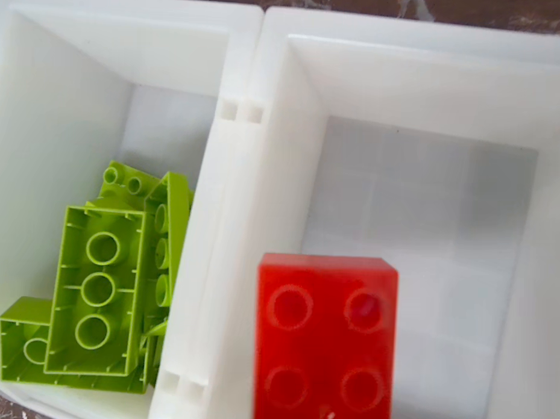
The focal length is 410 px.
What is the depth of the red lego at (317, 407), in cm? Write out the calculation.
True size ≈ 2.7 cm
Edges: (254, 405), (390, 411)
Size in pixels = √((390 − 254)² + (411 − 405)²) = 136 px
Depth = focal length × true size ÷ size in pixels = 410 × 2.7 ÷ 136 = 8.1 cm
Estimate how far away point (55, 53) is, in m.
0.188
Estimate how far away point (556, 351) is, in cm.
12.1
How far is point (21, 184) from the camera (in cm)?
18.5
